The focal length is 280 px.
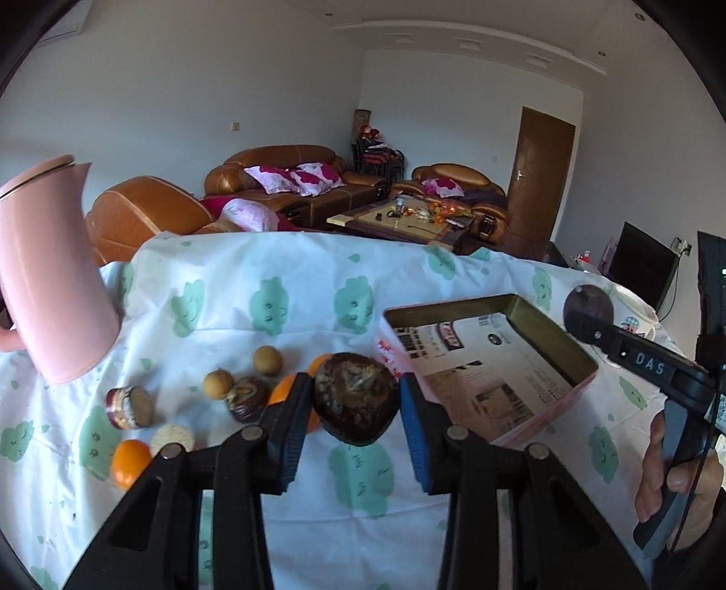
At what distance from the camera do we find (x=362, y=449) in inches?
7.06

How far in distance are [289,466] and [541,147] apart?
472.9cm

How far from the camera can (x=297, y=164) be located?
268.9 centimetres

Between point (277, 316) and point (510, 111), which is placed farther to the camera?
point (510, 111)

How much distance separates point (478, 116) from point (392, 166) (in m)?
1.627

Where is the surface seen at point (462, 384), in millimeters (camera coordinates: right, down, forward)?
(100, 69, 239)

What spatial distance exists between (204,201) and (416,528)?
60.23 inches

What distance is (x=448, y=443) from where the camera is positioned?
6.9 centimetres

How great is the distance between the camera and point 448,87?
9.971 ft

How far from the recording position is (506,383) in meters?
0.240

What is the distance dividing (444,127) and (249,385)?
178.84 inches

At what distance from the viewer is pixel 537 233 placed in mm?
3607

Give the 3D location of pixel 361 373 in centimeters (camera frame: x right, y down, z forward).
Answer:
(0.3, 2.5, 10.6)

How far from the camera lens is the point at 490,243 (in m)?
3.010

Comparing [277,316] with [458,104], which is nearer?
[277,316]

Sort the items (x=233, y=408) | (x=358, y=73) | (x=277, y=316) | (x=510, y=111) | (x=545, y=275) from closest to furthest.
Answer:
(x=233, y=408) → (x=277, y=316) → (x=545, y=275) → (x=510, y=111) → (x=358, y=73)

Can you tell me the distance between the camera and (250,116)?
2205 millimetres
